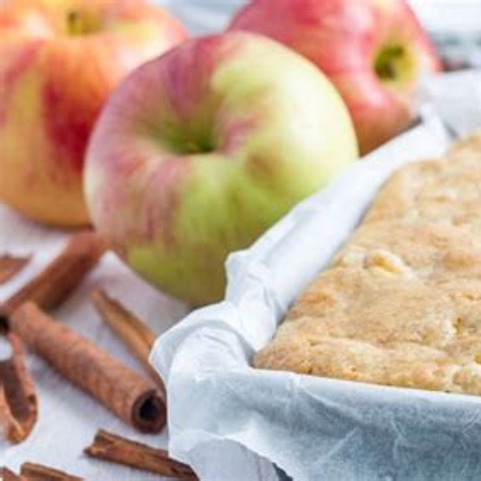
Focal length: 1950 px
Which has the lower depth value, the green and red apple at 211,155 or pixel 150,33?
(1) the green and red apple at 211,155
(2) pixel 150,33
(1) the green and red apple at 211,155
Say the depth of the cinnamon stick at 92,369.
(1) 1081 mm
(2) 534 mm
(2) 534 mm
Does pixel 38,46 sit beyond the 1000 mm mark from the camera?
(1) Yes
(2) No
(2) No
